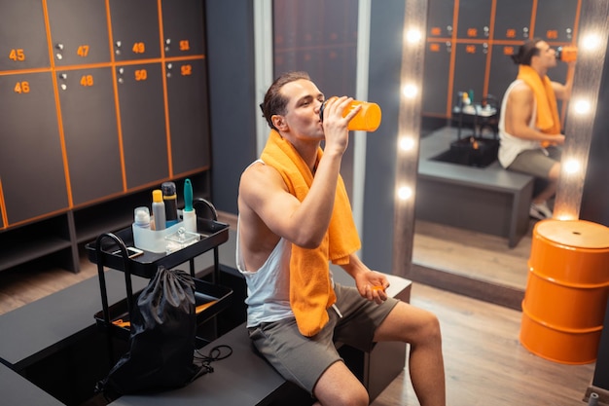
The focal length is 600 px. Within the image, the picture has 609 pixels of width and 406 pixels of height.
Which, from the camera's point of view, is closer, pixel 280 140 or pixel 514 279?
pixel 280 140

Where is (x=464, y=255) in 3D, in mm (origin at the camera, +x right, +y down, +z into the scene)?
(809, 266, 3016)

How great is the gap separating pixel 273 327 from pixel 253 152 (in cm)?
201

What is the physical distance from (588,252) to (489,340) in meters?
0.60

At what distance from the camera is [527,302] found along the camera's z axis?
2561 millimetres

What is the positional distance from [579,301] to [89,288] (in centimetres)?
191

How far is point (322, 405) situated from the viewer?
1.61 meters

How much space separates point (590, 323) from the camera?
2.41 meters

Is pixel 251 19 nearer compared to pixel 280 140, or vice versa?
pixel 280 140

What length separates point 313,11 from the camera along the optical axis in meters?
3.12

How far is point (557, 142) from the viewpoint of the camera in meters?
2.53

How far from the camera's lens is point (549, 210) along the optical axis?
2633 millimetres

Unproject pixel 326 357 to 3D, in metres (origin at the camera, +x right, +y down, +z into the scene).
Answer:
(0.06, 0.43, 1.64)

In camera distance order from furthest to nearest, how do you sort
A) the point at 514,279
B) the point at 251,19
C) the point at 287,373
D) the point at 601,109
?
1. the point at 251,19
2. the point at 514,279
3. the point at 601,109
4. the point at 287,373

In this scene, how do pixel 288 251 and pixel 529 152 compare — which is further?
pixel 529 152

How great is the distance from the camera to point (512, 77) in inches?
103

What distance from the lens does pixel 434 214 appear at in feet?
9.89

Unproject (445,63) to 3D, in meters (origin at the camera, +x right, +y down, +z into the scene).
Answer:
(0.64, -0.64, 2.74)

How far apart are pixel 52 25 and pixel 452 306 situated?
7.65 ft

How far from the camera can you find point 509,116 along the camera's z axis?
2674 millimetres

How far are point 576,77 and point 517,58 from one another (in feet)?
0.92

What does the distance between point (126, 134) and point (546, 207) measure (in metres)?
2.17

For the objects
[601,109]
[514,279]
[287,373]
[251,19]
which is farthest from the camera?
[251,19]
